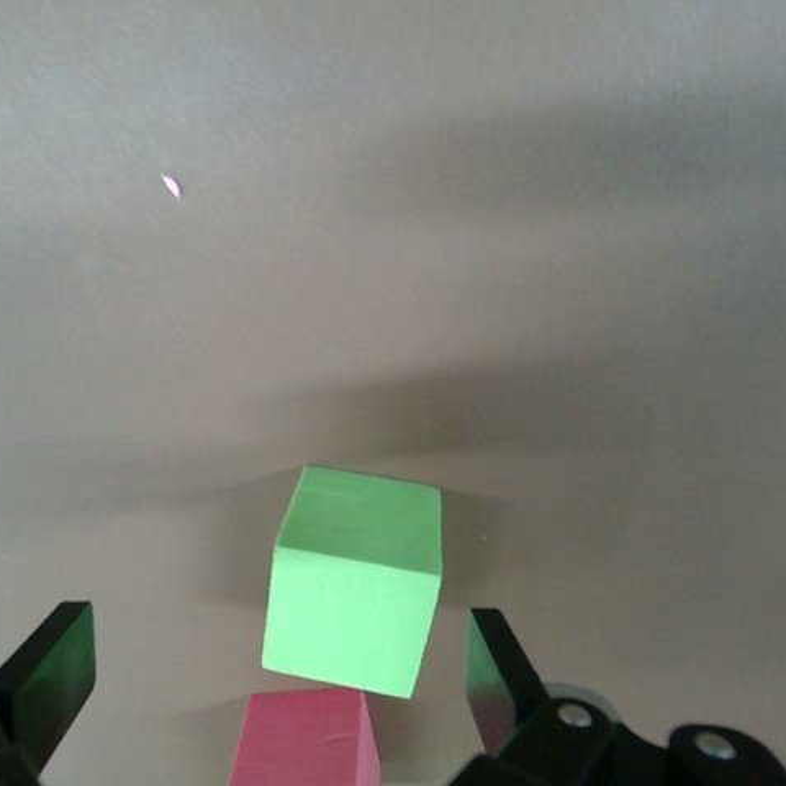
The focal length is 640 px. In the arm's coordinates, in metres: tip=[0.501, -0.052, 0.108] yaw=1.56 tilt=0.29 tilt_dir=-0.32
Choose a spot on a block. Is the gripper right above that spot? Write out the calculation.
Block: at (357, 557)
Going straight down, the gripper lands at: (320, 450)
Error right in the image ≈ 0.017 m
Error up in the image ≈ -0.015 m
Image right, in the arm's axes = (cos(yaw), sin(yaw)) = (cos(1.56), sin(1.56)) = (0.011, 1.000)
Image up, in the arm's axes = (-sin(yaw), cos(yaw)) = (-1.000, 0.011)
Move = error right × image right + error up × image up = 0.017 × (0.011, 1.000) + (-0.015) × (-1.000, 0.011) = (0.015, 0.017) m
Goal = tip + move = (0.501, -0.052) + (0.015, 0.017) = (0.516, -0.035) m
Length of the move = √(0.015² + 0.017²) = 0.023 m
Lined up (within 0.02 m)? 0.023 ≥ 0.02, so no
